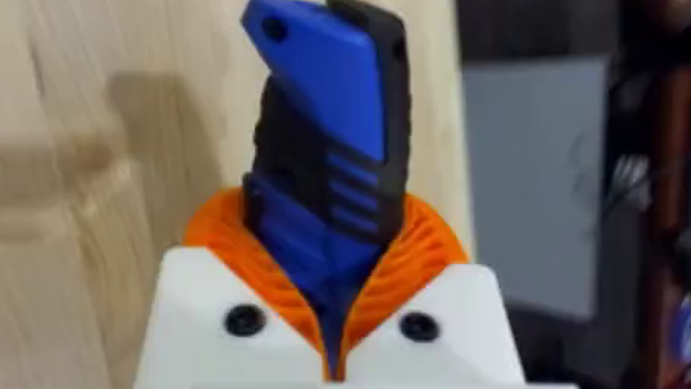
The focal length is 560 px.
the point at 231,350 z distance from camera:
0.13 m
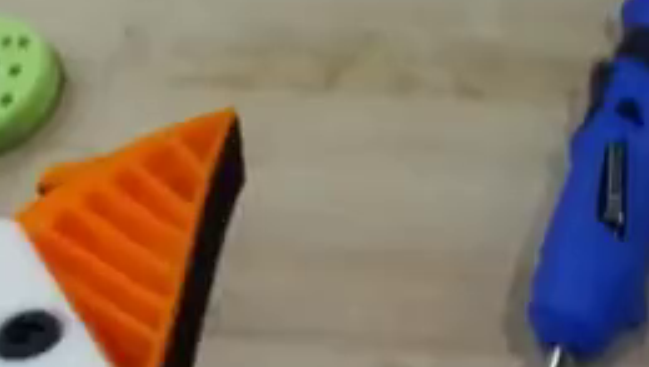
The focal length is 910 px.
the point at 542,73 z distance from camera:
0.47 m
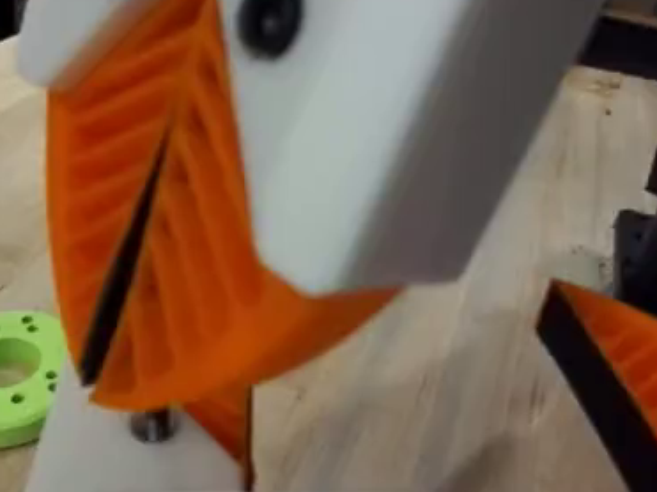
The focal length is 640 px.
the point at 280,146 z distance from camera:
0.09 m
